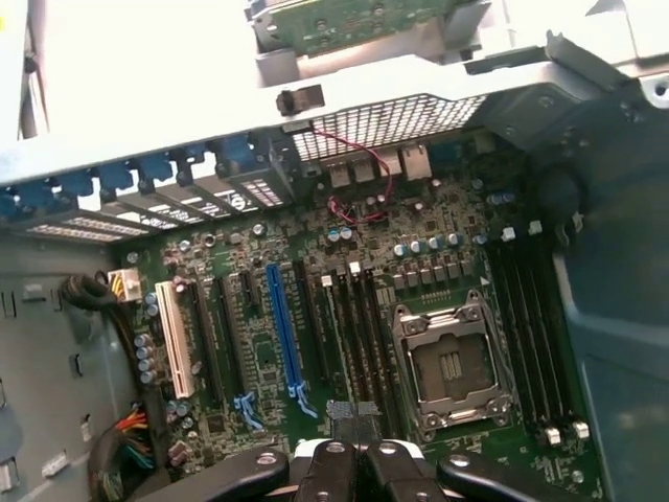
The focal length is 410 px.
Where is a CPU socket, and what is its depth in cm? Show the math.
Location: (456, 373)
Opposite edges: (442, 311), (465, 421)
Size in the image = sqrt((465 - 442)^2 + (421 - 311)^2) = 112 px
Real size ≈ 8.3 cm
Depth = focal length * real size / size in the image = 410 * 8.3 / 112 = 30.4 cm
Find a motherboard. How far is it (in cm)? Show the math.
Location: (284, 319)
Opposite edges: (164, 397), (561, 312)
Size in the image = sqrt((561 - 164)^2 + (397 - 312)^2) = 406 px
Real size ≈ 30.9 cm
Depth = focal length * real size / size in the image = 410 * 30.9 / 406 = 31.2 cm
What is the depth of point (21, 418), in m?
0.210
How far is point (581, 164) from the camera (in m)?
0.254
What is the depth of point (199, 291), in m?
0.309
